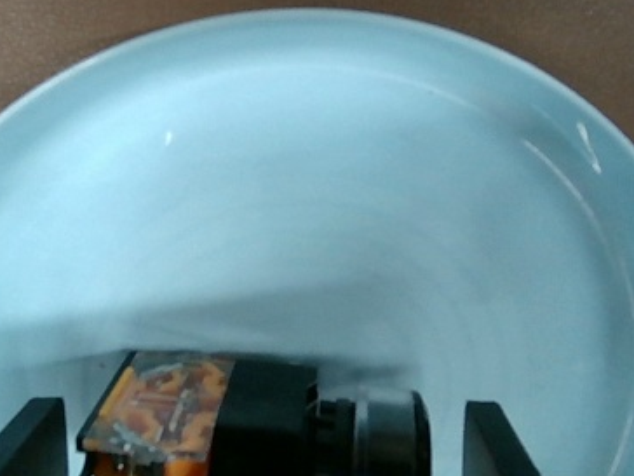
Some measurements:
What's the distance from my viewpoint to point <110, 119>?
0.13 meters
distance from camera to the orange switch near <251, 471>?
0.13 meters
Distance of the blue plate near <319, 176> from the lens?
0.14 meters
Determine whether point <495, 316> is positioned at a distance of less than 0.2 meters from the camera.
yes
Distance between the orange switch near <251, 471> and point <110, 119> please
0.07 meters
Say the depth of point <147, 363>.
0.15 meters
